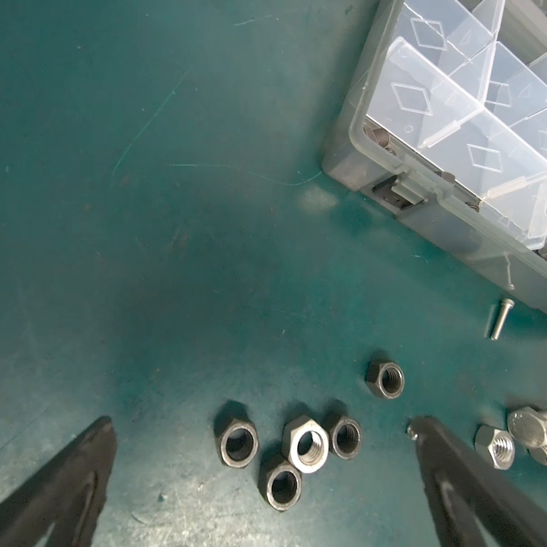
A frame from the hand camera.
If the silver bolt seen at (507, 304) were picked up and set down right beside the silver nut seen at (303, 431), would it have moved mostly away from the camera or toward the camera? toward the camera
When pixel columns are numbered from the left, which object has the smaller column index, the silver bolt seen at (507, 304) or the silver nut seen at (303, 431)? the silver nut
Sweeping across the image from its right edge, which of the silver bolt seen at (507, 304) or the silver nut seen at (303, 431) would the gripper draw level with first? the silver bolt
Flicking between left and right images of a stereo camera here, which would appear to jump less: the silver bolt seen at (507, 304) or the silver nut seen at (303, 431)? the silver bolt
